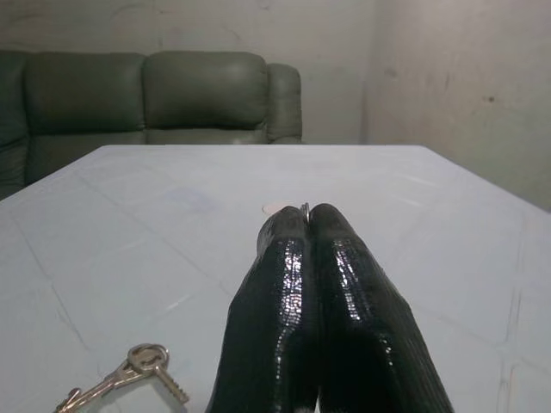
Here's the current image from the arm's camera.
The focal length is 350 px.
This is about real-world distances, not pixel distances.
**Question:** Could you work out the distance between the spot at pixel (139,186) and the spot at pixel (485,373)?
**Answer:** It's about 48.1 cm.

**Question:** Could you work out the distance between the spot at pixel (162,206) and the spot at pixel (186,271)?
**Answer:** It's about 16.7 cm.

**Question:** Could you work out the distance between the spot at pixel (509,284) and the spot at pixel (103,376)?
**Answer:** It's about 32.5 cm.

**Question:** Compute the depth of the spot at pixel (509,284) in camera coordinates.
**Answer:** Its depth is about 30.8 cm.

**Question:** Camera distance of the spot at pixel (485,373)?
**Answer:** Estimated at 21.5 cm.

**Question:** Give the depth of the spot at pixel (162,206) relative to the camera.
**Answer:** The camera is 45.7 cm from the spot at pixel (162,206).

